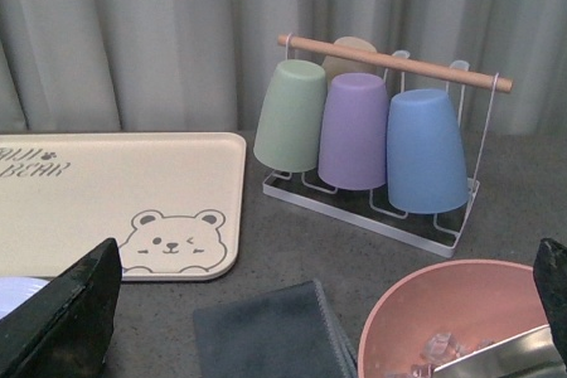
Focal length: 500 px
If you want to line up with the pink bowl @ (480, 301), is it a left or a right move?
Right.
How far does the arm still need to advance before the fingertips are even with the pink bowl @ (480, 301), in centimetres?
19.6 cm.
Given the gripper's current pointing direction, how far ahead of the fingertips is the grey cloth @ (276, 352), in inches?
7.8 in.
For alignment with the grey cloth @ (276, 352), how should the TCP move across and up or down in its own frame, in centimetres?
Left: 0.8 cm, down: 29.5 cm.
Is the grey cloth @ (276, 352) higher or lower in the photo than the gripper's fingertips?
Lower.
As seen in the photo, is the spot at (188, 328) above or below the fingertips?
Below.
